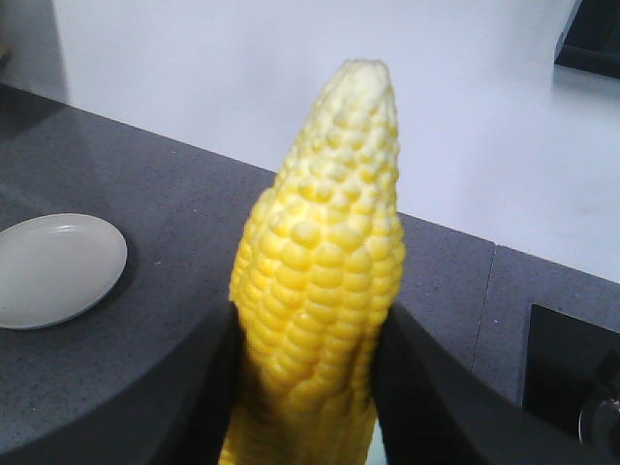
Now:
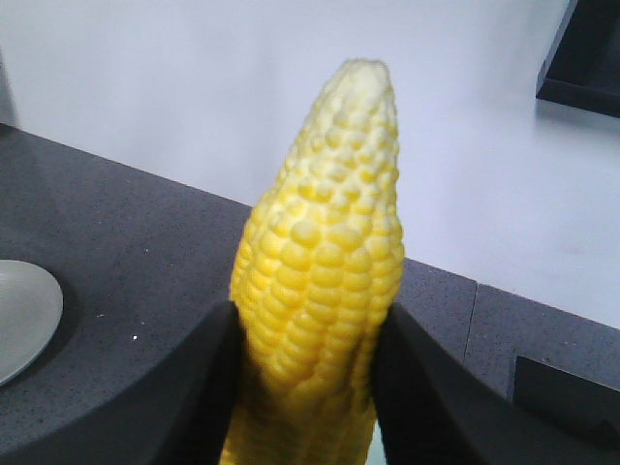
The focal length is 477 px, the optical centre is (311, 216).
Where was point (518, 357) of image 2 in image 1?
[533, 306]
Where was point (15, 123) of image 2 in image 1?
[67, 100]
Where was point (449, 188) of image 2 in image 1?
[473, 154]
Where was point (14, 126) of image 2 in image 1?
[66, 103]
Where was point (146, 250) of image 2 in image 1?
[194, 210]
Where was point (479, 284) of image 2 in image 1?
[496, 245]
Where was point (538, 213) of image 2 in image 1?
[553, 176]
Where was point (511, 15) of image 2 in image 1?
out of view
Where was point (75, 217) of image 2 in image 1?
[127, 181]
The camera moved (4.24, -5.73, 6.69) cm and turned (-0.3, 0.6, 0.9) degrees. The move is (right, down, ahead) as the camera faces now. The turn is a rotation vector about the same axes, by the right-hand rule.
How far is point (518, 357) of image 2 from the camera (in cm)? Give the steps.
Match in image 1: (533, 306)
Lens distortion: small
Without the rotation = (533, 306) rotated by (0.3, -0.6, -0.9) degrees = (528, 300)
Disparity in y = 300 - 357 = -57 px
Pixels from centre = 300 - 216 = 84 px
Depth = (focal length · move down - pixels from centre · move ahead) / disparity = (477 · (-5.73) - 84 · 6.69) / (-57) = (-2733.21 - 561.96) / (-57) = -3295.17 / (-57) = 57.8 cm
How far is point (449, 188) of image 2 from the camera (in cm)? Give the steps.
Match in image 1: (473, 154)
Lens distortion: small
Without the rotation = (473, 154) rotated by (0.3, -0.6, -0.9) degrees = (467, 149)
Disparity in y = 149 - 188 = -39 px
Pixels from centre = 149 - 216 = -67 px
Depth = (focal length · move down - pixels from centre · move ahead) / disparity = (477 · (-5.73) - (-67) · 6.69) / (-39) = (-2733.21 - (-448.23)) / (-39) = -2284.98 / (-39) = 58.6 cm
